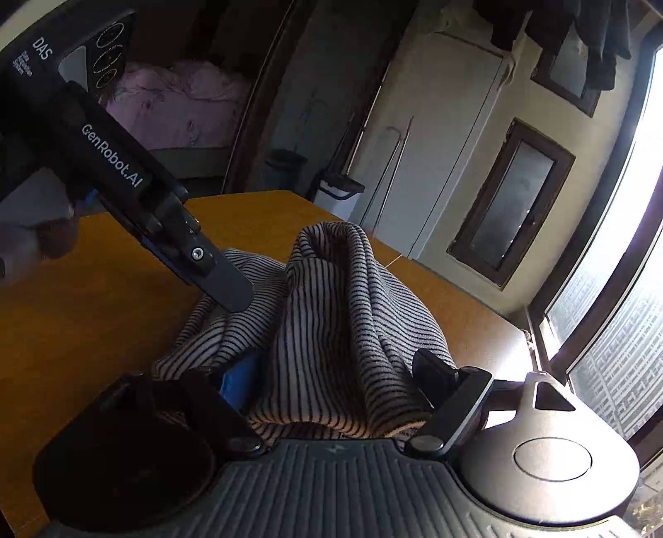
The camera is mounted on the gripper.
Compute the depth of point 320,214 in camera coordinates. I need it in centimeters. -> 54.5 centimeters
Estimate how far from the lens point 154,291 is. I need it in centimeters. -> 23.0 centimeters
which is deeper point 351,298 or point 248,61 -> point 248,61
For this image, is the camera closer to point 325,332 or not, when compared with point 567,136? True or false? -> true
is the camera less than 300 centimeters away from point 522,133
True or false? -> true
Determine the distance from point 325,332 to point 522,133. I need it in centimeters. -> 200.8 centimeters
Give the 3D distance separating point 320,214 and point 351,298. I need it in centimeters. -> 42.4 centimeters
